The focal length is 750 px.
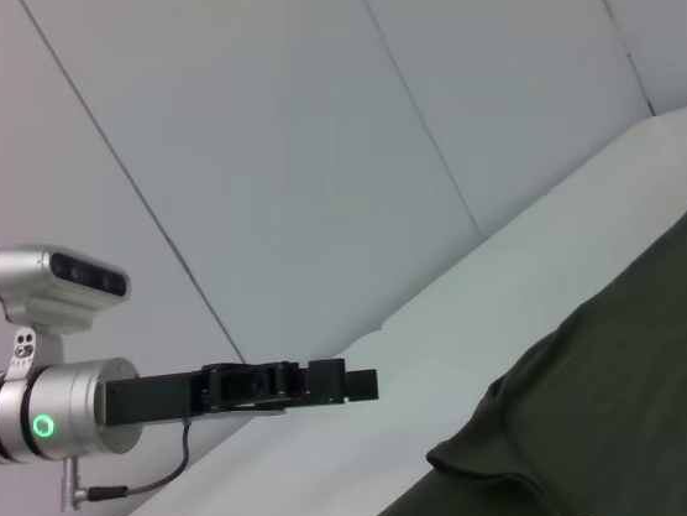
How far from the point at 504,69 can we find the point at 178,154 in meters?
0.485

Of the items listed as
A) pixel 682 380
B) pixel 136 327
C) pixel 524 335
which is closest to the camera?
pixel 682 380

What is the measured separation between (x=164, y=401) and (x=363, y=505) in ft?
0.657

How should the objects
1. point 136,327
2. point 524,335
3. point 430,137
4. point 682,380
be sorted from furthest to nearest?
point 430,137 > point 136,327 > point 524,335 > point 682,380

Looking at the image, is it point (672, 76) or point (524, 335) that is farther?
point (672, 76)

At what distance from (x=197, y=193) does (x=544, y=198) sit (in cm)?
49.7

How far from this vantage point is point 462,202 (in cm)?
103.9

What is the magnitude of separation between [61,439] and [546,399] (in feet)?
1.100

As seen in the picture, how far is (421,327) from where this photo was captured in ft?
2.797

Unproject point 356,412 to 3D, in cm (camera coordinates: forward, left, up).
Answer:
(73.0, -1.3, -15.1)

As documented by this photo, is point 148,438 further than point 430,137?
No

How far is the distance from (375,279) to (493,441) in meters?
0.461

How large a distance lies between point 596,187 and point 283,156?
0.412 m

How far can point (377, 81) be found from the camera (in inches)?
38.46

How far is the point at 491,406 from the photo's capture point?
1.854ft

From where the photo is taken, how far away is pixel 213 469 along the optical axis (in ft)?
2.624

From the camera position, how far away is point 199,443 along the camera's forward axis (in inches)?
34.03

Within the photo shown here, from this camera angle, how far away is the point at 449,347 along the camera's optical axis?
0.756 metres

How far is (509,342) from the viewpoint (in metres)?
0.690

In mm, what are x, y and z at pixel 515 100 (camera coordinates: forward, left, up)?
(1072, -247, 225)

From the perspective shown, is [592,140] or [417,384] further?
[592,140]

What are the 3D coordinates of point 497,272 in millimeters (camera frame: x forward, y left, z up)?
(883, -182, -18)

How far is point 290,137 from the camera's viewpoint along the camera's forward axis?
0.924 m
